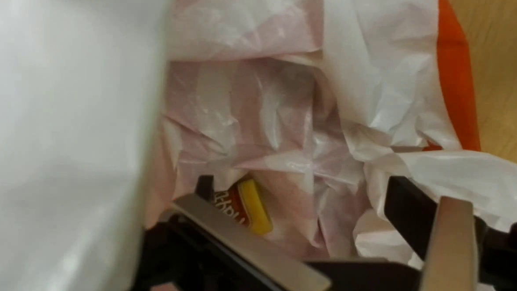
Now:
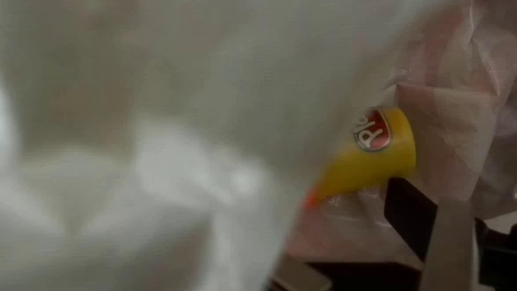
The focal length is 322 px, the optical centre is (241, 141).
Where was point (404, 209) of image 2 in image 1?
on the gripper
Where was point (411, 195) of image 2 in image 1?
on the gripper
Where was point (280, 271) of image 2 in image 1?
on the gripper
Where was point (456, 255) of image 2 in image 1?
on the gripper
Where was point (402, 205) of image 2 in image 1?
on the gripper
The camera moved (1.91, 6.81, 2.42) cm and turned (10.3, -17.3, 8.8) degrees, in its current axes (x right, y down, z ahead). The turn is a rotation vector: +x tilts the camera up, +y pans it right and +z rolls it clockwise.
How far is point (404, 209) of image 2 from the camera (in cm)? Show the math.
In image 1: it moves with the camera, so can't triangulate
Depth by eye ≈ 12.9 cm
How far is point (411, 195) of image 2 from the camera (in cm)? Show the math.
In image 1: it moves with the camera, so can't triangulate
Depth by eye ≈ 12.5 cm
